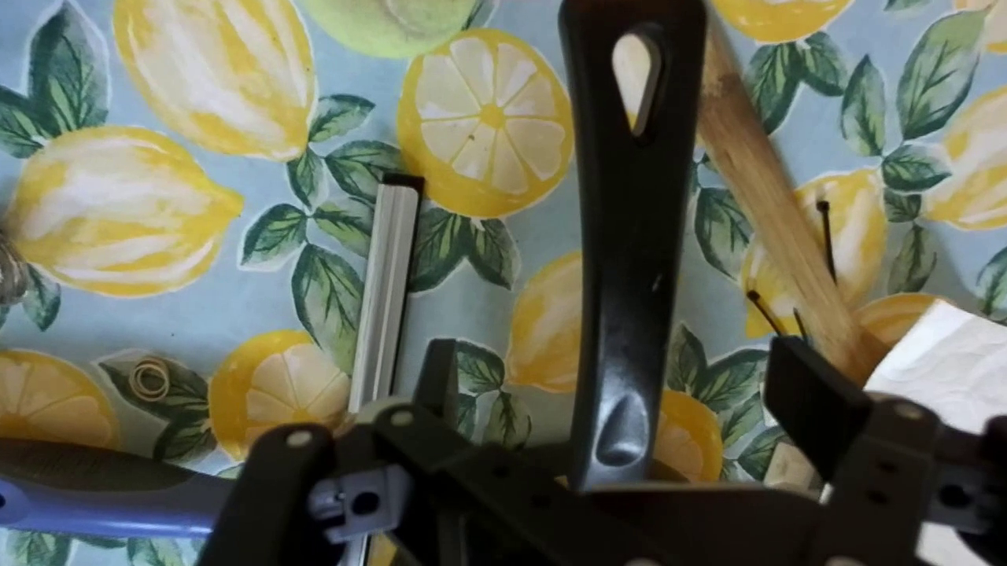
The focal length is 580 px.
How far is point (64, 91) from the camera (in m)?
0.22
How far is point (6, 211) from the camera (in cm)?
23.1
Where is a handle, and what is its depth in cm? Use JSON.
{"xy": [629, 260], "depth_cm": 15.1}
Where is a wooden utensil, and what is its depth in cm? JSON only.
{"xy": [775, 204], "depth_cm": 26.5}
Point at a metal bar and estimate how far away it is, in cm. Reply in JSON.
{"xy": [385, 284], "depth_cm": 24.8}
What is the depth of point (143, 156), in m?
0.23
